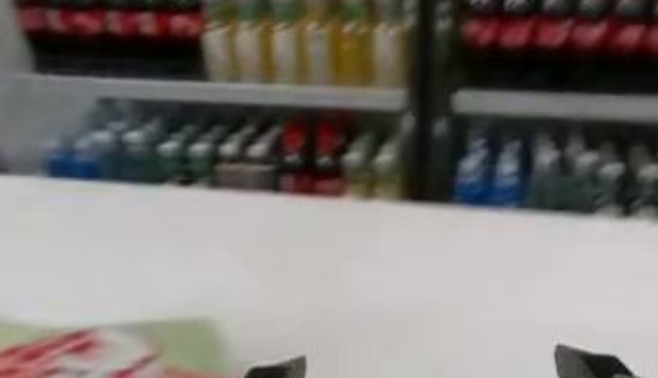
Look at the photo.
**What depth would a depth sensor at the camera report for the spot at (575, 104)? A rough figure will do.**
That's 1.2 meters.

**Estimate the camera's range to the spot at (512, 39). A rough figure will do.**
Close to 1.3 meters.

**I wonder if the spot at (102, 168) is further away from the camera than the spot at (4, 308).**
yes

